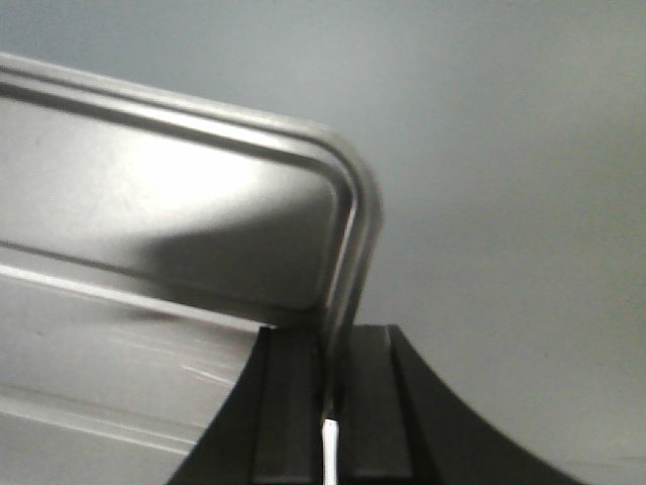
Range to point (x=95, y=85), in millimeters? Roughly 113 mm
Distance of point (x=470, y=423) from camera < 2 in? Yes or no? No
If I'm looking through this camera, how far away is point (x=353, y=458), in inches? Roughly 3.1 in
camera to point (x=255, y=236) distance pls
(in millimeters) Roughly 125 mm
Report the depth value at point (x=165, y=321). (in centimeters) Roughly 13.9 cm
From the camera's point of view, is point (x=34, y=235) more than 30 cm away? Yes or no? No
